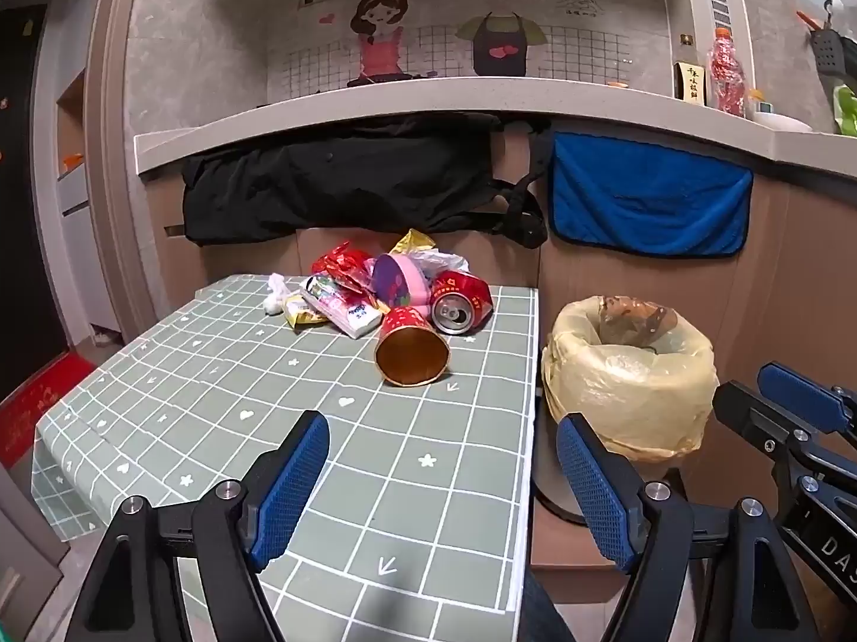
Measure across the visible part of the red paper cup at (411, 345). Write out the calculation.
Real span ≈ 6.9 cm
Edge pixels: (381, 373), (432, 327)
Span in the image = √((432 - 381)² + (373 - 327)²) = 69 px
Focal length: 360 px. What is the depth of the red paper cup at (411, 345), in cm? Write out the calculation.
Depth = focal length × real span / span in the image = 360 × 6.9 / 69 = 36.0 cm
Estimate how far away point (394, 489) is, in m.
0.250
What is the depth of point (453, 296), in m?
0.437
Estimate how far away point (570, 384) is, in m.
0.394
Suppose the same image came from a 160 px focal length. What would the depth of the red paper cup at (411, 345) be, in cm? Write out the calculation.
Depth = focal length × real span / span in the image = 160 × 6.9 / 69 = 16.0 cm
